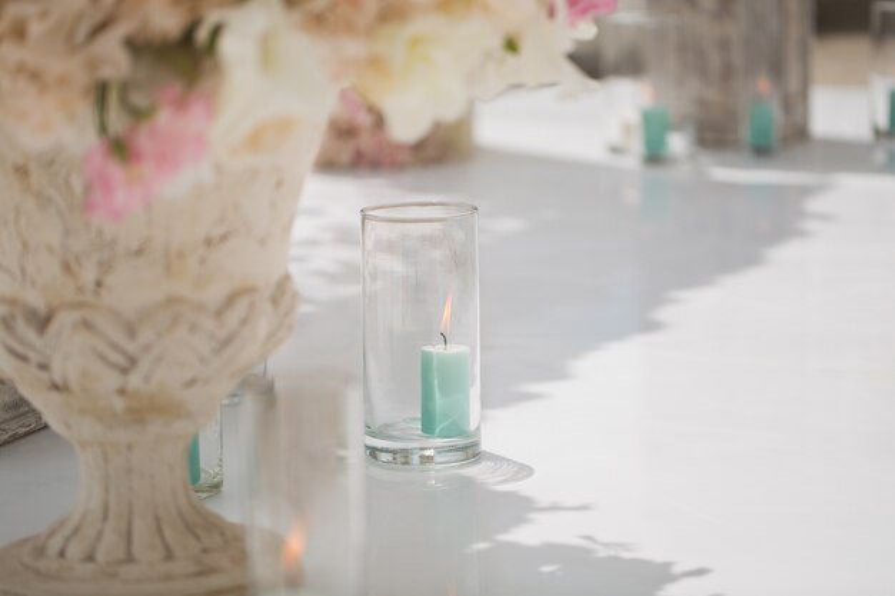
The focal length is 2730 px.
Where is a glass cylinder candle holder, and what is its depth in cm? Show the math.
Location: (422, 332)
Opposite edges: (419, 203), (422, 463)
Span in the image = √((422 - 419)² + (463 - 203)²) = 260 px
Real span ≈ 17.1 cm
Depth = focal length × real span / span in the image = 2730 × 17.1 / 260 = 179.6 cm
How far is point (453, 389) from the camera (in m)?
1.787
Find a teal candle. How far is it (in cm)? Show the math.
Location: (445, 390)
Opposite edges: (443, 345), (445, 436)
Span in the image = √((445 - 443)² + (436 - 345)²) = 91 px
Real span ≈ 6.0 cm
Depth = focal length × real span / span in the image = 2730 × 6.0 / 91 = 180.0 cm
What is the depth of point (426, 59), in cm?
138.2
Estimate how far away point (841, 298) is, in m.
2.448
